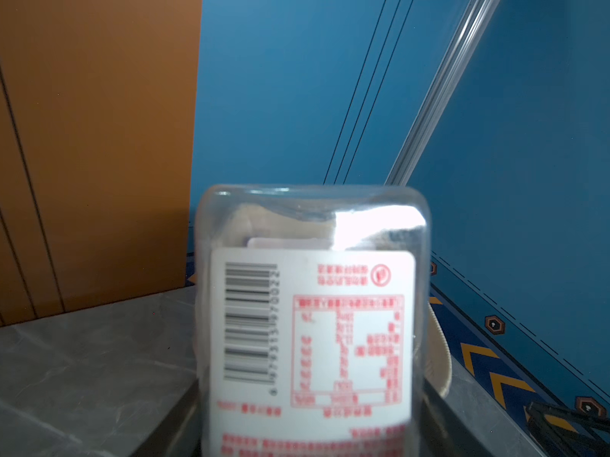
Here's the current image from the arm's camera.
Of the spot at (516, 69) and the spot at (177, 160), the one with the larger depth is the spot at (516, 69).
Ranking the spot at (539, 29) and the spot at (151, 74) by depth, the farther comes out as the spot at (539, 29).
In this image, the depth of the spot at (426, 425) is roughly 7 centimeters.
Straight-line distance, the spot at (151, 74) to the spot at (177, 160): 12 centimeters.
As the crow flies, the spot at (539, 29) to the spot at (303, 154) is 55 centimeters.
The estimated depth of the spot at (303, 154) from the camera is 57 centimeters.
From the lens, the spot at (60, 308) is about 48 centimeters away.
